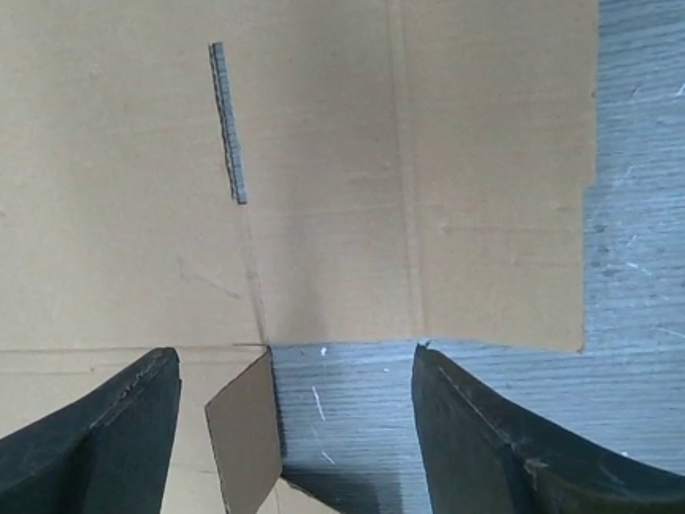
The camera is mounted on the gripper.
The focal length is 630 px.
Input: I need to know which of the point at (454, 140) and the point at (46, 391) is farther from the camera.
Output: the point at (46, 391)
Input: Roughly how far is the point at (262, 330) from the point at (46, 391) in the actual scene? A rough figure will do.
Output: roughly 0.12 metres
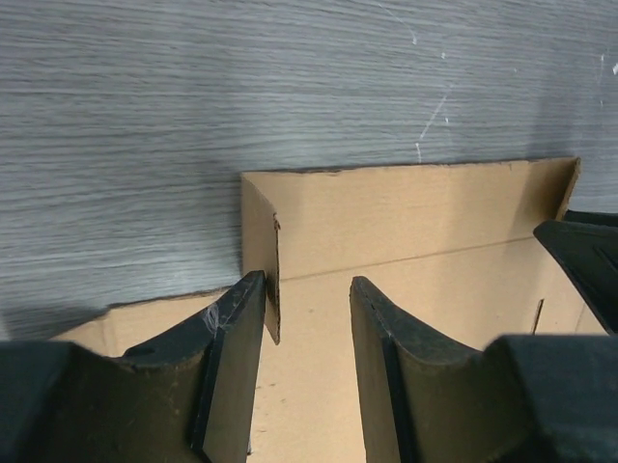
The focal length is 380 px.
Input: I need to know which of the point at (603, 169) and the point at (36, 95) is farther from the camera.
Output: the point at (603, 169)
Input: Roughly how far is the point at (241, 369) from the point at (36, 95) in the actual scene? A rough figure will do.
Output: roughly 0.13 metres
